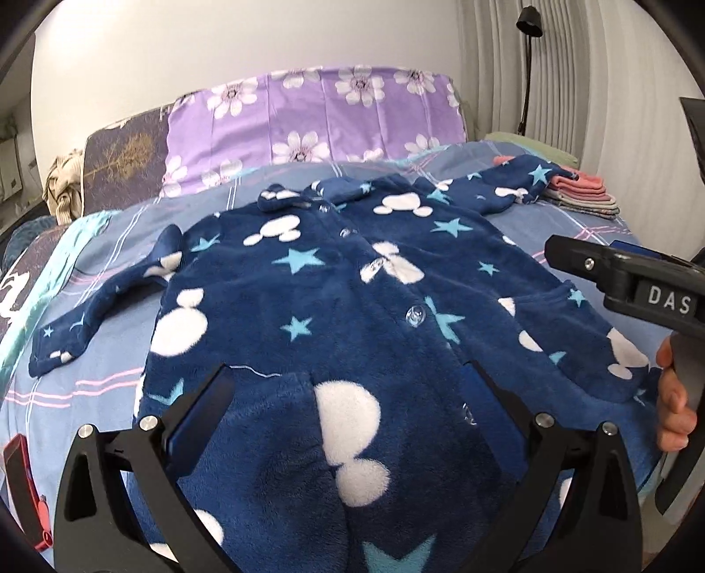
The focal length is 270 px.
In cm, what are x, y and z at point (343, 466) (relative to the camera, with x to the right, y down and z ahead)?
(-0.4, 9.7, 12.4)

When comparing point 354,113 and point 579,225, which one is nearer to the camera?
point 579,225

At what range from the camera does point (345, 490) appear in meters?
0.11

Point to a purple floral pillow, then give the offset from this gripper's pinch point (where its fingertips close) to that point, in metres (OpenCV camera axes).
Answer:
(317, 120), offset (-0.138, -0.756, 0.876)

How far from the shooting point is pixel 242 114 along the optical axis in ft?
3.04

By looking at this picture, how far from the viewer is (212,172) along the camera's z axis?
923 millimetres

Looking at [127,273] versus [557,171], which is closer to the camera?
[127,273]

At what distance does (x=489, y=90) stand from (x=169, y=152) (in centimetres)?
171.0

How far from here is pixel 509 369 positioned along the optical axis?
0.15 m

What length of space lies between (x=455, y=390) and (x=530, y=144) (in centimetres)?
125.0

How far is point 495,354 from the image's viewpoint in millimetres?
166

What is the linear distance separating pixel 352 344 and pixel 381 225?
21.3cm

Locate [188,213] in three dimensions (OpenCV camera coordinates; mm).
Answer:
(-429, -195, 611)

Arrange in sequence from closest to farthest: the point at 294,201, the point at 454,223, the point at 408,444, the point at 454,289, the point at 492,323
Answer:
the point at 408,444, the point at 492,323, the point at 454,289, the point at 454,223, the point at 294,201

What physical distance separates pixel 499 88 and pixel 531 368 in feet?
5.35

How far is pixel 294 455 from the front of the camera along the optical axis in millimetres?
125

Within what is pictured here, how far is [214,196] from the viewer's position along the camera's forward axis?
0.68m

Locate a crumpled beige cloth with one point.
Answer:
[66,185]

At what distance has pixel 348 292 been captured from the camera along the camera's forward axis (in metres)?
0.24
